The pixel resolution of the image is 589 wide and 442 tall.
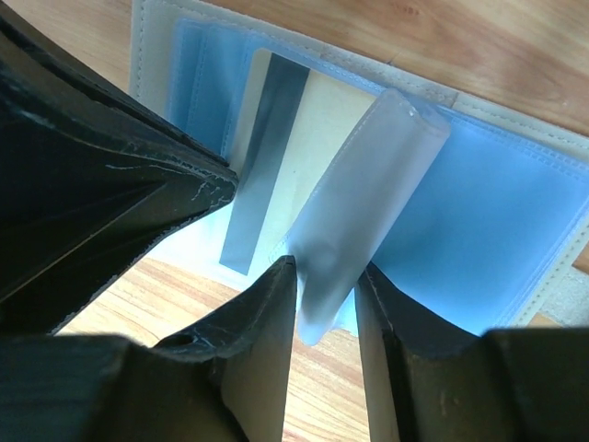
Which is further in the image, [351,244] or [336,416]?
[336,416]

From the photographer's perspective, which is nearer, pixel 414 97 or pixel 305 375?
pixel 414 97

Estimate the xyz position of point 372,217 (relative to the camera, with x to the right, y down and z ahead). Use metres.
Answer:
(0.026, -0.001, 0.127)

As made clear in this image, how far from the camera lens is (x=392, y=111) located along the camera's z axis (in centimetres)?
11.6

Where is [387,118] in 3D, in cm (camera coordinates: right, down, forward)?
(2.8, -3.1, 11.6)

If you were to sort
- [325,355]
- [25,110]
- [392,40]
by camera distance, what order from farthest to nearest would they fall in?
[325,355], [392,40], [25,110]

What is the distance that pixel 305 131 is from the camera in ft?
0.421

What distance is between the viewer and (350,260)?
5.33 inches

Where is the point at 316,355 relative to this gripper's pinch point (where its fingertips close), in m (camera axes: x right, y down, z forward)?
(0.003, 0.044, 0.031)

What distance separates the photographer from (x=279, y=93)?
0.127m

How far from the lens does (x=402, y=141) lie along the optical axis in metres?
0.116

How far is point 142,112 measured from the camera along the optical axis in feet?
0.343

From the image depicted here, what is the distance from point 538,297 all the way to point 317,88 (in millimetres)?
108

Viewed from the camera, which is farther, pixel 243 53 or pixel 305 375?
pixel 305 375

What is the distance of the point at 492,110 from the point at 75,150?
0.110m

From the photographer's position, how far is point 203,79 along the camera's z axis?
13.2 cm

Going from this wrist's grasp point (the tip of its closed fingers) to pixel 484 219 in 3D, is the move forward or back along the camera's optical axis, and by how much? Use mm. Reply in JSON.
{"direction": "back", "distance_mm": 23}

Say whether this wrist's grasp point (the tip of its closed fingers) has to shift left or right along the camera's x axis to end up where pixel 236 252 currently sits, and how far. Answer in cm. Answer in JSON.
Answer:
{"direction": "left", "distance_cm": 3.0}

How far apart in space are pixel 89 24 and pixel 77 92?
0.080m

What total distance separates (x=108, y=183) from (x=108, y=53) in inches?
2.87

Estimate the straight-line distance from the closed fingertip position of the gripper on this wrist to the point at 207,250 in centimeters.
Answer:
4.6

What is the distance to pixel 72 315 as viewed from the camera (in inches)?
4.12

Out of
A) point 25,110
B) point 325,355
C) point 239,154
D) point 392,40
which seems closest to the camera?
point 25,110

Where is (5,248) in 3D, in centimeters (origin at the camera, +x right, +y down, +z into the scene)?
(-5.9, 0.6, 8.6)

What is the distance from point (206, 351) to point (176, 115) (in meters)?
0.098

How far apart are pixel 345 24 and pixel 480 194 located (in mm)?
68

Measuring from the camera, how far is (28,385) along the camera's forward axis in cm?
3.4
